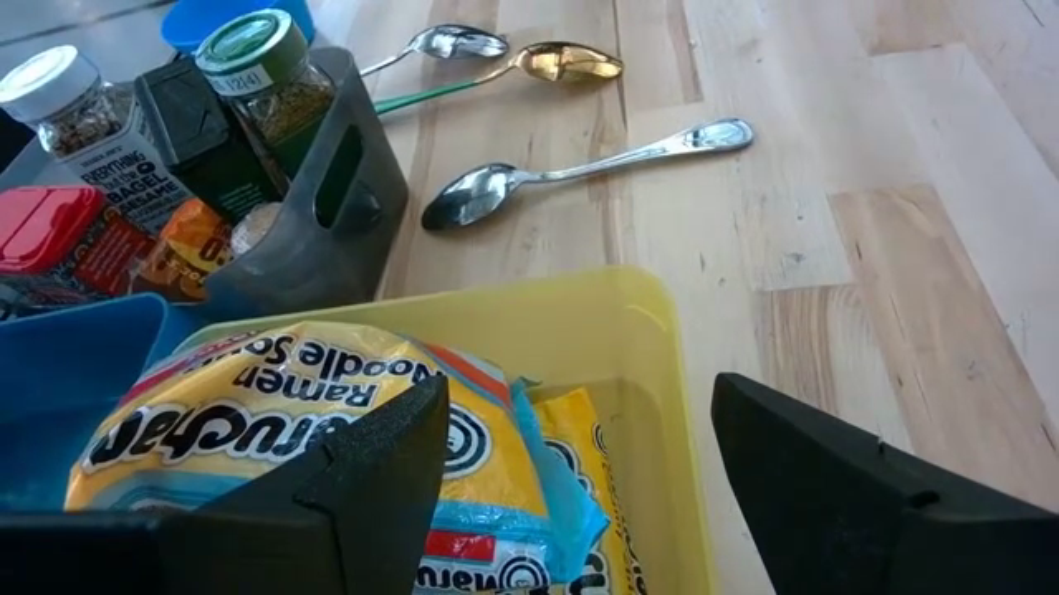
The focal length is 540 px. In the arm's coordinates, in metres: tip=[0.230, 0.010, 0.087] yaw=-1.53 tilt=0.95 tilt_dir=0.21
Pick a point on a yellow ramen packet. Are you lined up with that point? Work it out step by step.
Yellow ramen packet: at (622, 572)
Going straight down, the gripper lands at: (632, 508)
Gap right in the picture ~ -0.003 m
Gap up in the picture ~ -0.024 m
Picture right, in the arm's axes = (cos(yaw), sin(yaw)) = (cos(-1.53), sin(-1.53)) = (0.041, -0.999)
Picture up, in the arm's axes = (-sin(yaw), cos(yaw)) = (0.999, 0.041)
Move = gap right * picture right + gap up * picture up = -0.003 * (0.041, -0.999) + (-0.024) * (0.999, 0.041) = (-0.024, 0.002) m
Goal = tip + move = (0.230, 0.010) + (-0.024, 0.002) = (0.206, 0.012) m
Length of the move = sqrt((-0.024)**2 + 0.002**2) = 0.024 m
Lined up (within 0.02 m)? 0.024 >= 0.02, so no
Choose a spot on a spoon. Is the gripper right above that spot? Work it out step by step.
Spoon: at (472, 197)
Going straight down, the gripper lands at: (632, 508)
Gap right in the picture ~ -0.068 m
Gap up in the picture ~ 0.163 m
Picture right, in the arm's axes = (cos(yaw), sin(yaw)) = (cos(-1.53), sin(-1.53)) = (0.041, -0.999)
Picture up, in the arm's axes = (-sin(yaw), cos(yaw)) = (0.999, 0.041)
Move = gap right * picture right + gap up * picture up = -0.068 * (0.041, -0.999) + 0.163 * (0.999, 0.041) = (0.160, 0.075) m
Goal = tip + move = (0.230, 0.010) + (0.160, 0.075) = (0.390, 0.085) m
Length of the move = sqrt(0.160**2 + 0.075**2) = 0.177 m
Lined up (within 0.02 m)? 0.177 >= 0.02, so no
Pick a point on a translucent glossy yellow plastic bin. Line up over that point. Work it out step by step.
Translucent glossy yellow plastic bin: at (571, 329)
Going straight down, the gripper lands at: (632, 508)
Gap right in the picture ~ -0.013 m
Gap up in the picture ~ 0.055 m
Picture right, in the arm's axes = (cos(yaw), sin(yaw)) = (cos(-1.53), sin(-1.53)) = (0.041, -0.999)
Picture up, in the arm's axes = (-sin(yaw), cos(yaw)) = (0.999, 0.041)
Move = gap right * picture right + gap up * picture up = -0.013 * (0.041, -0.999) + 0.055 * (0.999, 0.041) = (0.054, 0.015) m
Goal = tip + move = (0.230, 0.010) + (0.054, 0.015) = (0.284, 0.025) m
Length of the move = sqrt(0.054**2 + 0.015**2) = 0.056 m
Already lined up (within 0.02 m)? 0.056 >= 0.02, so no
